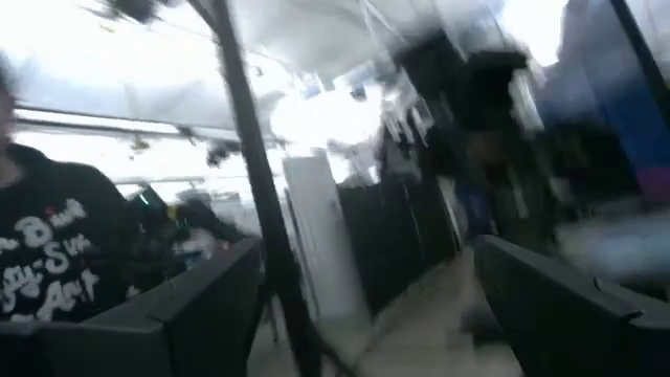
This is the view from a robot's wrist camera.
Looking at this photo, what's the depth of the surface at 624,265 (meters)? ~0.80 metres
Looking at this photo, what's the depth of the surface at 113,69 (meters)? ~2.69 metres
Looking at this photo, what's the depth of the surface at 608,295 (meters)? ~0.07 metres
Looking at this photo, what's the depth of the surface at 136,69 (meters)? ~2.77 metres
